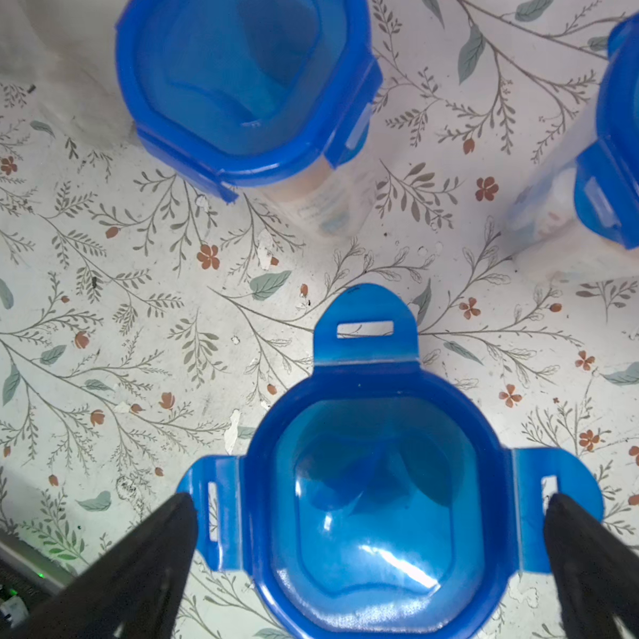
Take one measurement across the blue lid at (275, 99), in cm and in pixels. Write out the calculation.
Physical size ≈ 8.1 cm
Opposite edges: (125, 99), (371, 99)
Size in the image = 371 − 125 = 246 px
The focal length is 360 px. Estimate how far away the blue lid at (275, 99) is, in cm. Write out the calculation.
Depth = focal length × physical size ÷ size in the image = 360 × 8.1 ÷ 246 = 11.9 cm
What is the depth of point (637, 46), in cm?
10.7
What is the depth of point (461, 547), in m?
0.107
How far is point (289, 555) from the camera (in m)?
0.110
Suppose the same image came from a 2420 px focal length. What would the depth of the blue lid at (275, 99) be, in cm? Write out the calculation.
Depth = focal length × physical size ÷ size in the image = 2420 × 8.1 ÷ 246 = 79.7 cm
